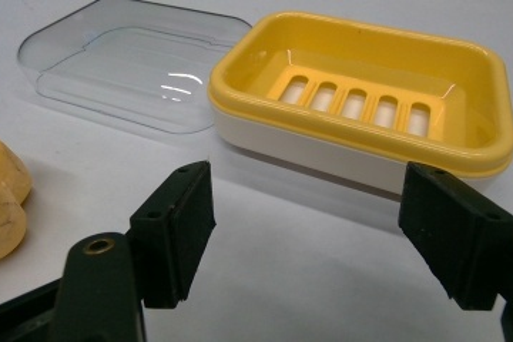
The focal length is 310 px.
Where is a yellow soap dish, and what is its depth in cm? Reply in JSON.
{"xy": [351, 97], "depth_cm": 17.8}
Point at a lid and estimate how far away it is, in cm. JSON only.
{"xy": [120, 60], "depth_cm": 21.3}
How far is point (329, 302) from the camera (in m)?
0.112
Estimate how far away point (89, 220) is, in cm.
13.2
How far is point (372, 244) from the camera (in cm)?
12.6
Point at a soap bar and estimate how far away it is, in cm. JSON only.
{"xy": [4, 177], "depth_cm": 11.9}
